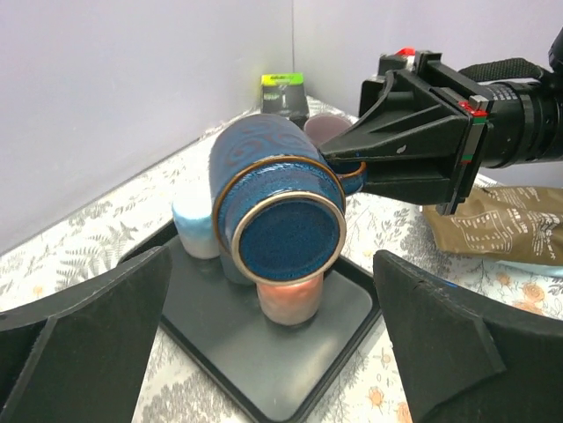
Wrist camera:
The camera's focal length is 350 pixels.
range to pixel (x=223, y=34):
68.9 centimetres
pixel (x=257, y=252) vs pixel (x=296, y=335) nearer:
pixel (x=257, y=252)
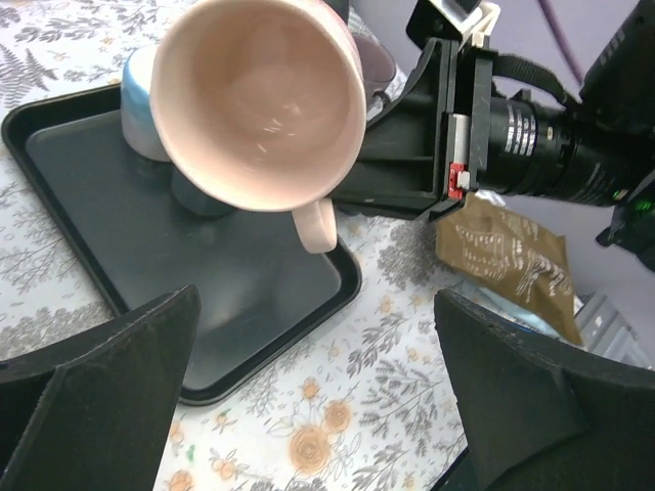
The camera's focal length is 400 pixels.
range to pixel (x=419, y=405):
43.9 centimetres
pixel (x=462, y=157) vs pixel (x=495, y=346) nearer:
pixel (x=495, y=346)
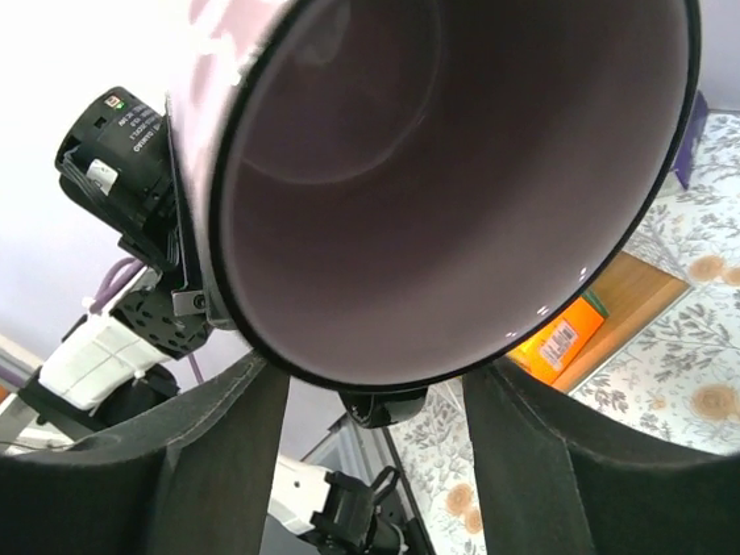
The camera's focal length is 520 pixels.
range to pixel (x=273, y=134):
13.3 centimetres
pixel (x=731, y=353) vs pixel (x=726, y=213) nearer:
pixel (x=731, y=353)
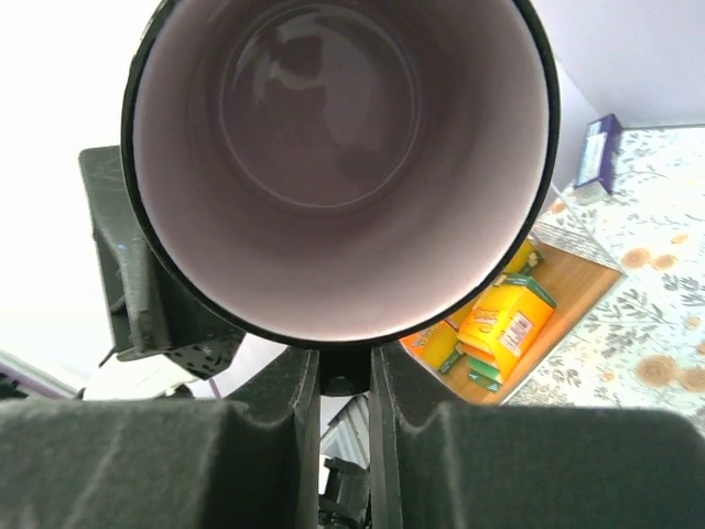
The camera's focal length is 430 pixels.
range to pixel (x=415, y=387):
8.5 centimetres
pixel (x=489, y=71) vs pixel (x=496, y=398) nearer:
pixel (x=489, y=71)
